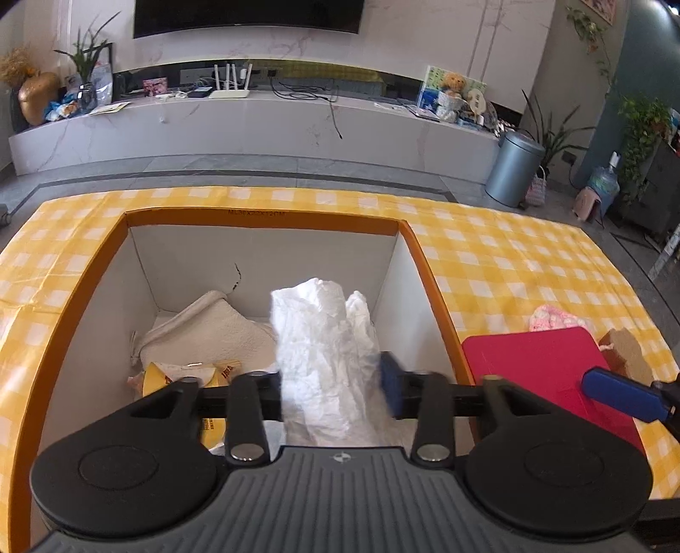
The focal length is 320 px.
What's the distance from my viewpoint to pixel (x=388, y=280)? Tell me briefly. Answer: Pixel (x=388, y=280) sits about 24.1 centimetres away.
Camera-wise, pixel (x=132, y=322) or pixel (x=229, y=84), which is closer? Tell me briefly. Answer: I'd say pixel (x=132, y=322).
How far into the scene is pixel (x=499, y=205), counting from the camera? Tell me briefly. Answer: It's about 148.4 centimetres away.
